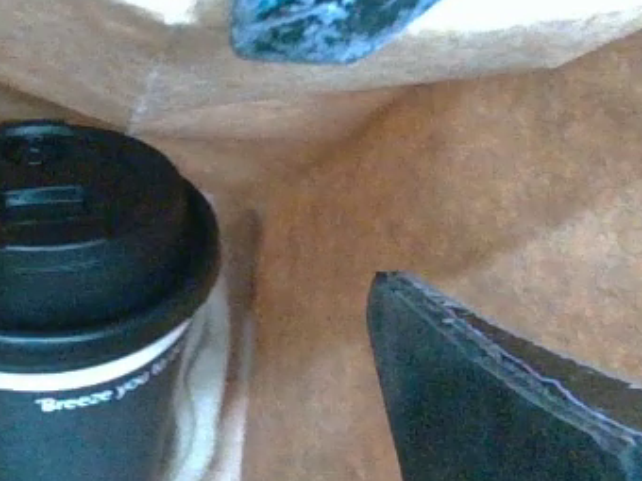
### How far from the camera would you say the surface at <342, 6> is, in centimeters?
approximately 6.9 cm

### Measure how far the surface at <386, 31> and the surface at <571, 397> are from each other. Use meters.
approximately 0.046 m

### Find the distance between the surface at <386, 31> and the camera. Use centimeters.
approximately 7.3 cm

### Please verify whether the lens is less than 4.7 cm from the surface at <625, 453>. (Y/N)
N

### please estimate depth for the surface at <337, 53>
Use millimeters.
approximately 74 mm

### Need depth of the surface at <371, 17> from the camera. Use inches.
approximately 2.8 in

